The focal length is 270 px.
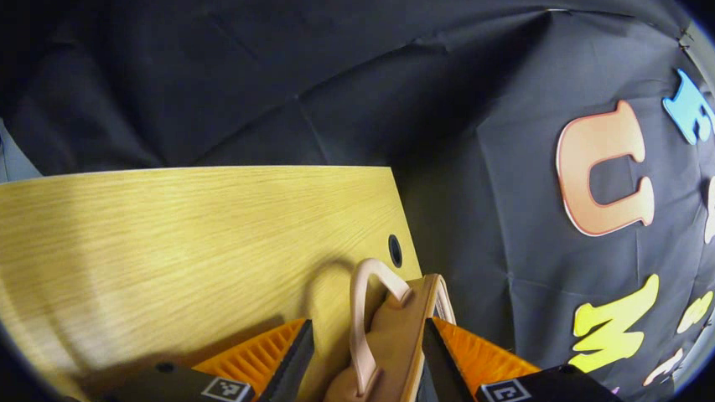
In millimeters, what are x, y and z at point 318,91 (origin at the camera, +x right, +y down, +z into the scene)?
(-72, -219, 432)

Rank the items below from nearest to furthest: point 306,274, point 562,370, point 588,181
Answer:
point 562,370, point 306,274, point 588,181

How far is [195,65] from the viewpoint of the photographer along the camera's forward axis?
312 millimetres

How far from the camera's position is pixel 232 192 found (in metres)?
0.126

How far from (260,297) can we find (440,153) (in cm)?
39.6

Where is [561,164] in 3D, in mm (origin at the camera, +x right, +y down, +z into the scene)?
(358, -77, 367)

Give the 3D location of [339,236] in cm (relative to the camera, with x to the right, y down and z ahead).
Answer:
(-1.6, 3.4, 22.1)

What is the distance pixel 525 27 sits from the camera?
1.036 feet

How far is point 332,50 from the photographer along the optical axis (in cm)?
34.3

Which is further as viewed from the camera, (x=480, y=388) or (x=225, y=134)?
(x=225, y=134)

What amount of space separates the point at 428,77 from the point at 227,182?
15.94 inches

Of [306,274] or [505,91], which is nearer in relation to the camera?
[306,274]

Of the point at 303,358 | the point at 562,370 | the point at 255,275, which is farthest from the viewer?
the point at 255,275

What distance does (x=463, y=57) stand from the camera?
0.371 m

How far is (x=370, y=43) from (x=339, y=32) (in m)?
0.055

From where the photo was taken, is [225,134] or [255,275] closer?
[255,275]

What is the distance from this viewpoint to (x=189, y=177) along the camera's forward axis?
10.2 centimetres

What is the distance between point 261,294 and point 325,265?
0.231 feet

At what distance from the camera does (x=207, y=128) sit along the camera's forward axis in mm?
421

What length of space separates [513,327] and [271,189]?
0.552 metres

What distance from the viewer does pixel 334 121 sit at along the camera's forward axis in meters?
0.465

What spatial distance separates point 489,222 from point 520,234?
6.7 cm

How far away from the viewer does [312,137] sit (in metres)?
0.480
